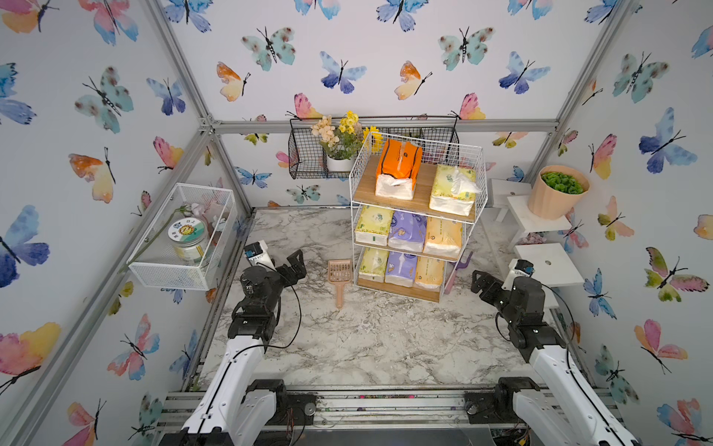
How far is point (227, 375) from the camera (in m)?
0.483
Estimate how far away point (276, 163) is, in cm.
108.5
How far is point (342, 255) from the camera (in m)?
1.082
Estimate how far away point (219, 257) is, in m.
0.713
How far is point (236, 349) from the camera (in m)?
0.527
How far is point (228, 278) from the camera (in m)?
1.071
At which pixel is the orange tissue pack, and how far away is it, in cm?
(398, 168), 64.8 cm
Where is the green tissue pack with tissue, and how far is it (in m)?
(454, 188), 0.630 m
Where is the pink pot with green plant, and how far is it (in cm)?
(555, 191), 79.0 cm
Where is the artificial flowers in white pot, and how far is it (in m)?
(341, 148), 0.942 m
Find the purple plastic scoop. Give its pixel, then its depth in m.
(459, 264), 1.054 m
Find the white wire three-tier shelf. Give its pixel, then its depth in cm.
(417, 204), 67.6 cm
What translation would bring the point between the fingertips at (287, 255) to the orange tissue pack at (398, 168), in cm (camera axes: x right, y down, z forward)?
30.3, -21.3, -15.8
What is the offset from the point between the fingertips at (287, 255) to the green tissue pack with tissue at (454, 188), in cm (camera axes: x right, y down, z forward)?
42.7, -16.3, -17.5
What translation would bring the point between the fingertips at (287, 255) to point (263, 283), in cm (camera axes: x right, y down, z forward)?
0.8, 4.5, -20.5
